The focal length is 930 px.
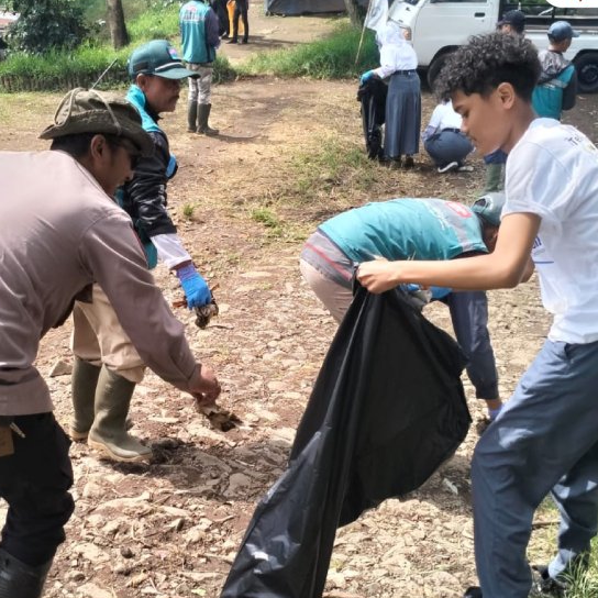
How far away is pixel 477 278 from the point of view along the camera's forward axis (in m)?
2.48

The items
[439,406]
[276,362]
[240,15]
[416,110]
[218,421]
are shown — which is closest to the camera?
[439,406]

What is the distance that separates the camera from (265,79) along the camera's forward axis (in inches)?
608

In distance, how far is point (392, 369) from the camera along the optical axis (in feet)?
9.19

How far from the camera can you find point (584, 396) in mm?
2548

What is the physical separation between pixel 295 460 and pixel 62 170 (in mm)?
1066

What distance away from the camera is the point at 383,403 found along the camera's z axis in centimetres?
280

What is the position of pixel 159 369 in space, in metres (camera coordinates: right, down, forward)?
(-0.39, 0.20, 2.61)

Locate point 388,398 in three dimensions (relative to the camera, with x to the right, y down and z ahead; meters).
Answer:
(0.27, 0.30, 2.81)

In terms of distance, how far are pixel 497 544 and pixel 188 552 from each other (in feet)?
4.28

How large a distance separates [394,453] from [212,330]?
3074mm

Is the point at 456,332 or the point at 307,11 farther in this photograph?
the point at 307,11

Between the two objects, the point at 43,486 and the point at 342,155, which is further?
the point at 342,155

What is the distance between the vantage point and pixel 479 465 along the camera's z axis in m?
2.68

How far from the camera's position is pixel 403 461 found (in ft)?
9.50

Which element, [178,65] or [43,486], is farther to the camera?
[178,65]

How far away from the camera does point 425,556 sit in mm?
3463

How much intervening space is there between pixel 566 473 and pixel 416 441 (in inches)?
17.8

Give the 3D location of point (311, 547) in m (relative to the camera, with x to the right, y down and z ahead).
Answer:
(0.04, 0.72, 2.67)

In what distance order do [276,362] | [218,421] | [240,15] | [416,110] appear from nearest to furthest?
[218,421] < [276,362] < [416,110] < [240,15]

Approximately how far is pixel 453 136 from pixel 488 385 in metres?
6.22

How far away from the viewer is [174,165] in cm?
421

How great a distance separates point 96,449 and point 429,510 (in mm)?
1488
